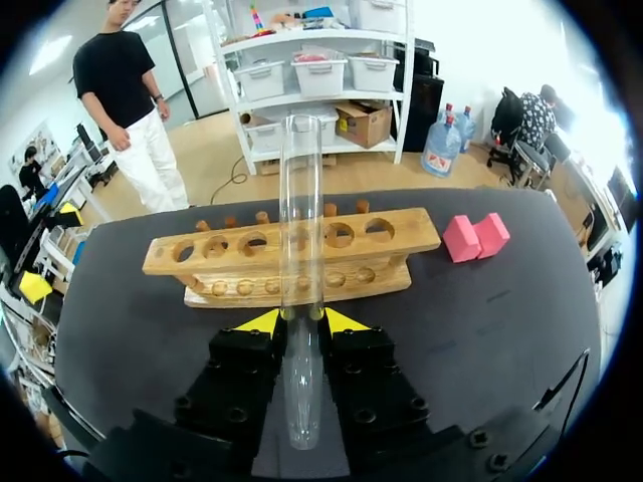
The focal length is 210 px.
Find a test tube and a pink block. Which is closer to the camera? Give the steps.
Test tube: pixel (299, 195), depth ~ 9.9 cm
Pink block: pixel (460, 238), depth ~ 19.4 cm
Compare the depths: 9.9 < 19.4
Answer: test tube
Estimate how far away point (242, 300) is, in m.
0.197
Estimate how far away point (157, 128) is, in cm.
81.3
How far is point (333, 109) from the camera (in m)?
1.313
